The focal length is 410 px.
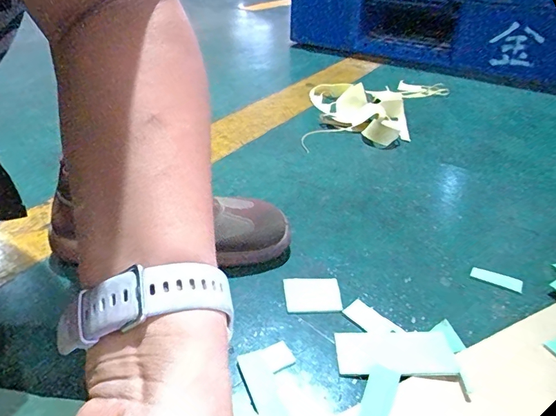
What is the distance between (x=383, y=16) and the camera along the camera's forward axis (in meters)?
1.069

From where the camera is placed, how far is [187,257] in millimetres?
172

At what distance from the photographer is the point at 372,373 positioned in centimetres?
33.2

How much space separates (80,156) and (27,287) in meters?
0.288

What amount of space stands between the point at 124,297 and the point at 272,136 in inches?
23.70

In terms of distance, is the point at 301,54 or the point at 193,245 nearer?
the point at 193,245

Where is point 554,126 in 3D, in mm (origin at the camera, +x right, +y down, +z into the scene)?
(506, -149, 746)

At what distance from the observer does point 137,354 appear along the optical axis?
153 mm

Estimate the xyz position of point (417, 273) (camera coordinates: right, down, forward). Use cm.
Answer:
(14.9, 7.1, 43.7)

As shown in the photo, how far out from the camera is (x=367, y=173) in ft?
2.016

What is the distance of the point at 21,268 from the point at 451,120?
29.35 inches

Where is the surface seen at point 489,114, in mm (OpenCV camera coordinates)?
(422, -187, 814)

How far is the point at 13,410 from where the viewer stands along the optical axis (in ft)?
0.999

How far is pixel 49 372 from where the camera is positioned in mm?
335

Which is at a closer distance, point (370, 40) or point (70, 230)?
point (70, 230)

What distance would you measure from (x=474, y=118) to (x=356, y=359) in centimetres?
62.2

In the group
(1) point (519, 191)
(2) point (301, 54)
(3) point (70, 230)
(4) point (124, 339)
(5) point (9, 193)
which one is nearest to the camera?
(4) point (124, 339)

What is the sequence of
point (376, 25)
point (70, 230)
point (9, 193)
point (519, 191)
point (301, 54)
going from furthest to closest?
point (301, 54) > point (376, 25) > point (519, 191) > point (70, 230) > point (9, 193)

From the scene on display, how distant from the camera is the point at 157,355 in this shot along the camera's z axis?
0.149 meters

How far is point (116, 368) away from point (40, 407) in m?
0.211

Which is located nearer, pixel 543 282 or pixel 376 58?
pixel 543 282

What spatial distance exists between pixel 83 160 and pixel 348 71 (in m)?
0.973

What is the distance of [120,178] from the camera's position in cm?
18.6
